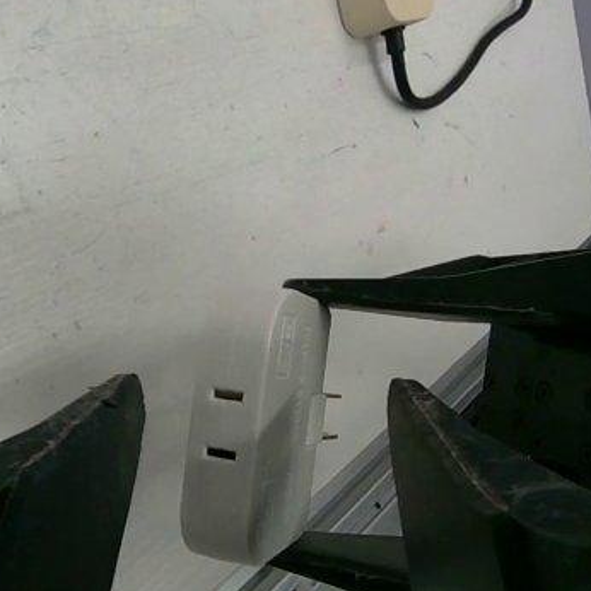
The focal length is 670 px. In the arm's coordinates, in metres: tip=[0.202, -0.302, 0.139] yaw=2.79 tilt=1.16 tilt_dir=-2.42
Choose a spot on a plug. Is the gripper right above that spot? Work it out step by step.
Plug: at (260, 400)
Where the gripper would land: (263, 392)
Gap right in the image: about -0.002 m
Gap up in the image: about -0.002 m
Image right, in the arm's axes = (cos(yaw), sin(yaw)) = (cos(2.79), sin(2.79)) = (-0.939, 0.344)
Image up, in the arm's axes = (-sin(yaw), cos(yaw)) = (-0.344, -0.939)
Move = gap right * image right + gap up * image up = -0.002 * (-0.939, 0.344) + (-0.002) * (-0.344, -0.939) = (0.003, 0.001) m
New position = tip + move = (0.202, -0.302) + (0.003, 0.001) = (0.205, -0.301) m
Length of the move = sqrt(0.003^2 + 0.001^2) = 0.003 m
Lined up (within 0.02 m)? 0.003 < 0.02, so yes
